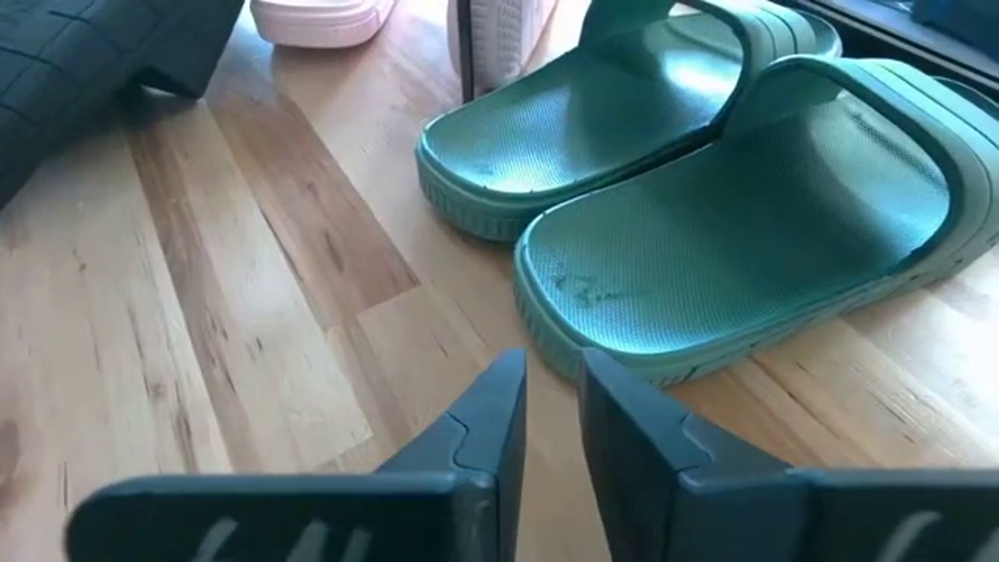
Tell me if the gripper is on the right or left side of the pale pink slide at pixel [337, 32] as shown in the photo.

Right

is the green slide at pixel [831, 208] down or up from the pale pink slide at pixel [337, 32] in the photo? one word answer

Down

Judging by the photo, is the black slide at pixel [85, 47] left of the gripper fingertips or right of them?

Left

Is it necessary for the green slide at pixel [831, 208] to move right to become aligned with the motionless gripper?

No

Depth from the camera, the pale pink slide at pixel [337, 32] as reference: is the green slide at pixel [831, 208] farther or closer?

Closer

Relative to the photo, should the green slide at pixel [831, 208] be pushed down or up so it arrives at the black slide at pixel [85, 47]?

Up

